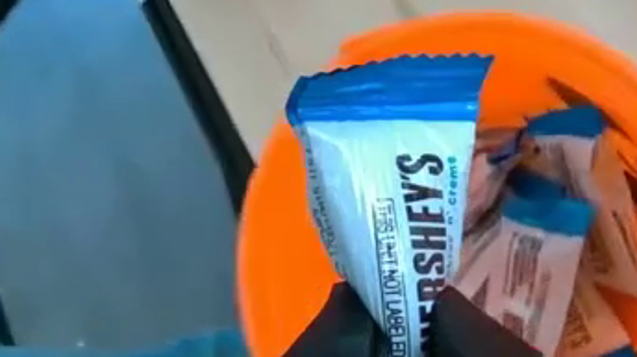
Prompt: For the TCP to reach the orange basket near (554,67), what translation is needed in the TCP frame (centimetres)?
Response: 5.4 cm to the right, 3.1 cm up and 9.4 cm forward

